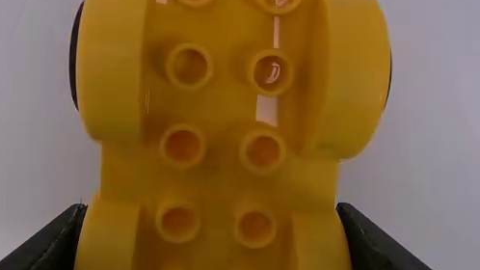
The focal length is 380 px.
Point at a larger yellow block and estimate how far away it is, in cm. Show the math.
Pixel: (234, 67)
Edges: (86, 129), (371, 135)
Span in pixels = sqrt((371 - 86)^2 + (135 - 129)^2) = 285 px
True span ≈ 5.6 cm
Depth = focal length * true span / span in pixels = 380 * 5.6 / 285 = 7.5 cm
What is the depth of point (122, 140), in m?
0.075
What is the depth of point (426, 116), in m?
0.120
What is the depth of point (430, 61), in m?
0.116
